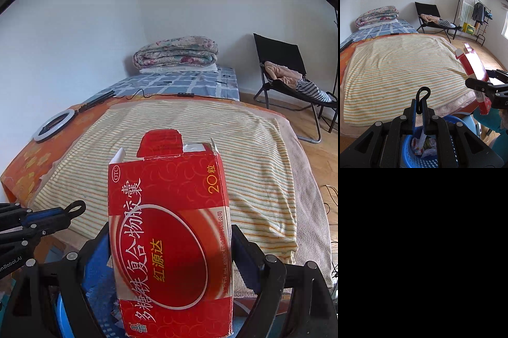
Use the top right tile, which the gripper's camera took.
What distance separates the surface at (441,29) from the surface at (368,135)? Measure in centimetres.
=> 220.1 centimetres
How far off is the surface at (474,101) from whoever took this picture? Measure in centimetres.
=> 31.1 centimetres
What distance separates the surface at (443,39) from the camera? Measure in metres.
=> 0.566 metres
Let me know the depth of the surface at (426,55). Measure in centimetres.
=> 34.9 centimetres
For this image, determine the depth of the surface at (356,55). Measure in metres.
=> 0.289 metres
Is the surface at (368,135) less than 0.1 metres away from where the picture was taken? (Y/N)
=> Y
